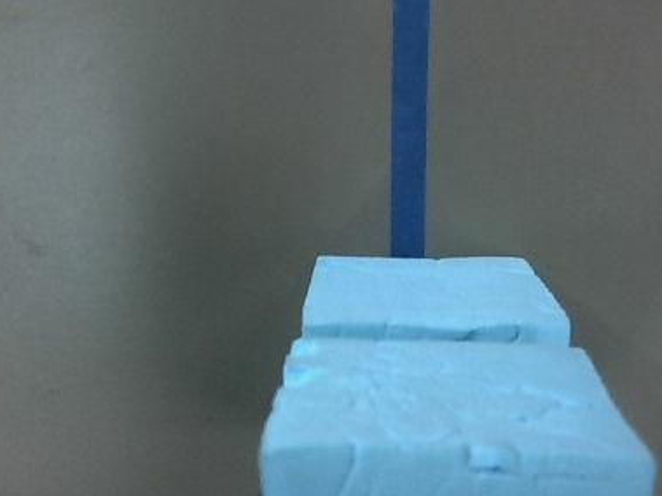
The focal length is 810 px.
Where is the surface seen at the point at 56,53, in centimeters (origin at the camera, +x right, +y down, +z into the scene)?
(-7.6, -5.4, 22.7)

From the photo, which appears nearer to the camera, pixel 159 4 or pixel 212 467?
pixel 159 4

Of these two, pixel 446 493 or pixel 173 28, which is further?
pixel 173 28

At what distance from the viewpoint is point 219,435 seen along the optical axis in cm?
25.4

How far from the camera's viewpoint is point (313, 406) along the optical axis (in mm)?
138

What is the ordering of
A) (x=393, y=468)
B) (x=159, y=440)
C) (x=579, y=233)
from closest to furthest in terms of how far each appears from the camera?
(x=393, y=468)
(x=579, y=233)
(x=159, y=440)

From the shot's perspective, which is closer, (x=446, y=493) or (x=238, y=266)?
(x=446, y=493)

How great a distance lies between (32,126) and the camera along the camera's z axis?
0.764 ft

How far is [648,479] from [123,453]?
17.7 cm

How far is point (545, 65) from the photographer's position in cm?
22.0

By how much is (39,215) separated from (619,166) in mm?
167

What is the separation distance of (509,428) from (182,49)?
5.70 inches

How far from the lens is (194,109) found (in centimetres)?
22.9

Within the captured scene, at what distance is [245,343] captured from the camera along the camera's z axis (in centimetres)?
24.5

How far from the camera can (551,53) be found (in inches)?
8.64

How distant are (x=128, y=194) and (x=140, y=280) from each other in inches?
1.01

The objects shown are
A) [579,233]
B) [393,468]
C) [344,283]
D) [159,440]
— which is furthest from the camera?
[159,440]

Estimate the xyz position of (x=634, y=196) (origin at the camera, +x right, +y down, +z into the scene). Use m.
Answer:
(0.087, -0.015, 0.228)

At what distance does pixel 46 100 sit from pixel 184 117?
0.127 feet

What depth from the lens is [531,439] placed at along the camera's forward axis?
12.7 centimetres

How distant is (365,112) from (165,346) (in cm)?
9.2

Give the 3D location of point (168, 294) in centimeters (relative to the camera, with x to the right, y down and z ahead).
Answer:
(-4.8, 1.4, 24.3)

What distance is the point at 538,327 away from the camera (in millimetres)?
178
